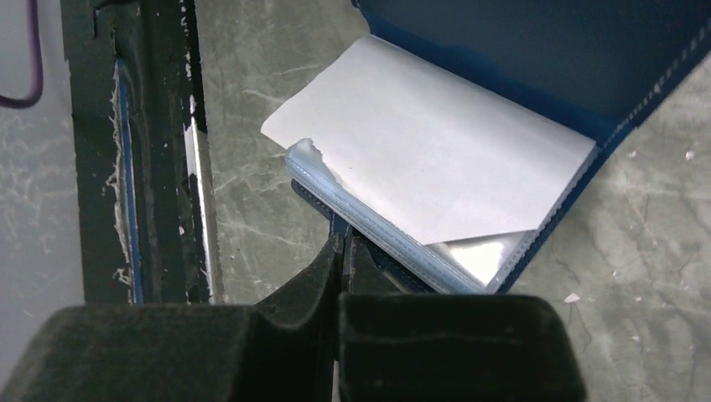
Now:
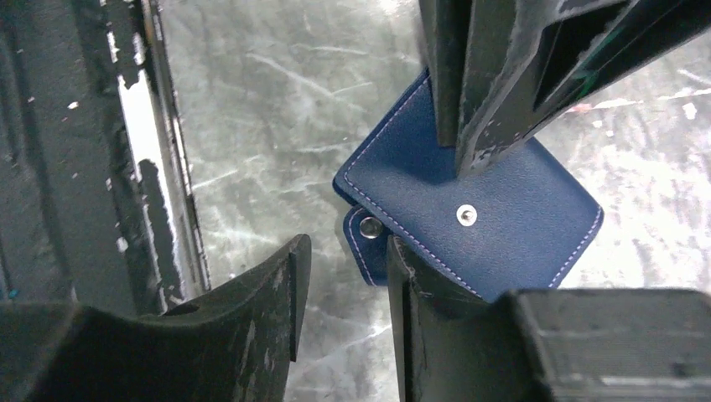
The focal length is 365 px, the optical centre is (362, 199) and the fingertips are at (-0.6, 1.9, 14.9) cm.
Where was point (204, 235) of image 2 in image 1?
[218, 225]
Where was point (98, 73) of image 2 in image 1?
[176, 123]
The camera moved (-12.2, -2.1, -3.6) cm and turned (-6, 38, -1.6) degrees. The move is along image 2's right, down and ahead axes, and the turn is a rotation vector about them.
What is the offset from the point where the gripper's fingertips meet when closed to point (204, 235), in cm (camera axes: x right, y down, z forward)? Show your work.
Same point in image 1: (218, 225)
Lens distortion: small
With the camera's turn undone = (218, 225) rotated by (6, -38, 1.6) degrees = (-258, 178)
Shift in x = -258 − 204 = -462 px
Pixels from centre = -258 − 362 = -620 px
Depth = (focal length × move right − pixels from centre × move ahead) ÷ shift = (365 × (-12.2) − (-620) × (-3.6)) ÷ (-462) = (-4453 − 2232) ÷ (-462) = -6685 ÷ (-462) = 14.5 cm
Right of the camera = (x − centre x) × depth ÷ focal length = (204 − 362) × 14.5 ÷ 365 = -6.3 cm
Down from the camera = (y − centre y) × depth ÷ focal length = (235 − 199) × 14.5 ÷ 365 = 1.4 cm
From the fingertips = (right, down, depth) − fingertips = (-6.3, 1.4, 14.5) − (-0.6, 1.9, 14.9) = (-5.7, -0.5, -0.4) cm
Would the fingertips close on that exact spot? no
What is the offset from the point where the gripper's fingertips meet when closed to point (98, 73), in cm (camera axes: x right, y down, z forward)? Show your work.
Same point in image 1: (176, 123)
Lens distortion: small
With the camera's turn undone = (176, 123) rotated by (6, -38, 1.6) degrees = (-449, -51)
Shift in x = -449 − 98 = -547 px
Pixels from centre = -449 − 362 = -811 px
Depth = (focal length × move right − pixels from centre × move ahead) ÷ shift = (365 × (-12.2) − (-811) × (-3.6)) ÷ (-547) = (-4453 − 2919.6) ÷ (-547) = -7372.6 ÷ (-547) = 13.5 cm
Right of the camera = (x − centre x) × depth ÷ focal length = (98 − 362) × 13.5 ÷ 365 = -9.8 cm
Down from the camera = (y − centre y) × depth ÷ focal length = (73 − 199) × 13.5 ÷ 365 = -4.7 cm
From the fingertips = (right, down, depth) − fingertips = (-9.8, -4.7, 13.5) − (-0.6, 1.9, 14.9) = (-9.2, -6.6, -1.4) cm
Would the fingertips close on that exact spot? no
